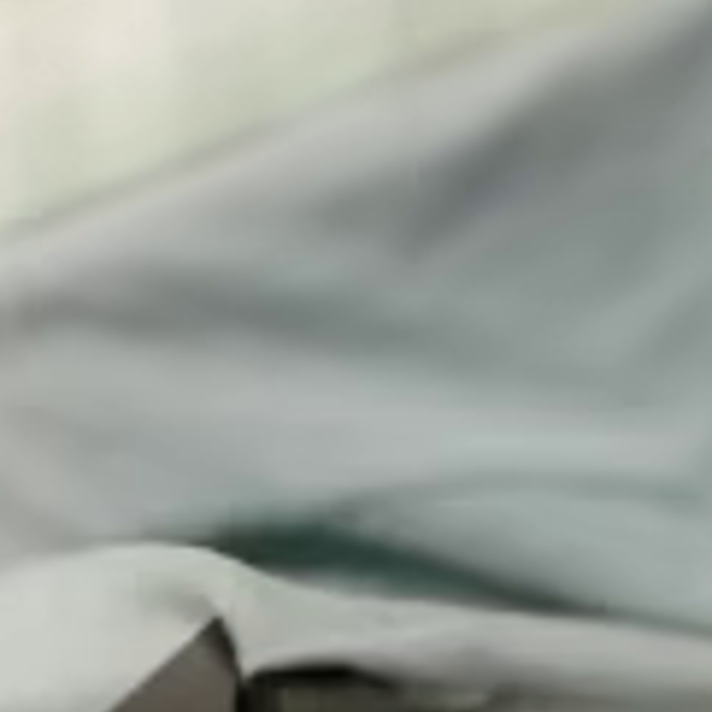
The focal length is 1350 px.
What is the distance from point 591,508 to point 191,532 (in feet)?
0.423

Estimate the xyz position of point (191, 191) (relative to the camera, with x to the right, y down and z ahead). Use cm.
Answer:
(-5.1, -5.1, 41.6)

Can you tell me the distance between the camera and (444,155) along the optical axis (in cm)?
36.4

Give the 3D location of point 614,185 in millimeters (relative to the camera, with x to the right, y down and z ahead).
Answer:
(63, -42, 341)

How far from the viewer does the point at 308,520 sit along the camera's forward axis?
376 millimetres

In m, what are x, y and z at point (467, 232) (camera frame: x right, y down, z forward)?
(0.029, -0.033, 0.361)

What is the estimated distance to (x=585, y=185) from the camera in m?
0.345

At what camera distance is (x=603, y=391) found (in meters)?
0.341

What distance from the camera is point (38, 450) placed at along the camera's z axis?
0.446 m

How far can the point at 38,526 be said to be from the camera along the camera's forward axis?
44.1 centimetres

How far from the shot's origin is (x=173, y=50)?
16.81 inches

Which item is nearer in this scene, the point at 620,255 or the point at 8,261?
the point at 620,255

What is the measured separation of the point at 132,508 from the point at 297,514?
0.217 feet

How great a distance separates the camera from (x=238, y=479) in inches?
15.47

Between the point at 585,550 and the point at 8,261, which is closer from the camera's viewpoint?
the point at 585,550

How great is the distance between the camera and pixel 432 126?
0.367 meters

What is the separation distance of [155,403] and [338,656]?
0.826 feet

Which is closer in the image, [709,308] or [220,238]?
[709,308]

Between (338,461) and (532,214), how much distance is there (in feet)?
0.279

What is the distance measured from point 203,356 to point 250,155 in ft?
0.204
